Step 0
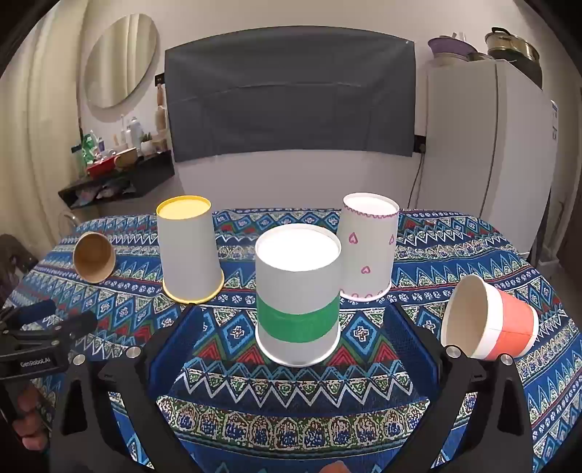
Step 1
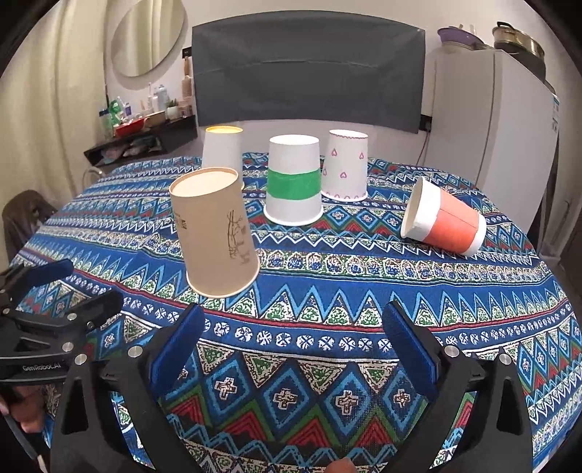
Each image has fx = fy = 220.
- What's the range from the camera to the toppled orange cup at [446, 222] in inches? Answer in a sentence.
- The toppled orange cup at [446, 222] is at a depth of 7.3 in.
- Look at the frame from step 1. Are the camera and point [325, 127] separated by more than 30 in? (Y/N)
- Y
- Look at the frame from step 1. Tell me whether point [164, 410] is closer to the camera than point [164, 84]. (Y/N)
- Y
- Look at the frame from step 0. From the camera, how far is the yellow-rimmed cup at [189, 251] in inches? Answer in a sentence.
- From where the picture was taken, the yellow-rimmed cup at [189, 251] is about 7.3 in away.
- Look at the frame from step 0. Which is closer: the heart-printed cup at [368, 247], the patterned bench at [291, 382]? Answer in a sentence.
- Comparing how far the heart-printed cup at [368, 247] and the patterned bench at [291, 382] are from the camera, the nearer is the patterned bench.
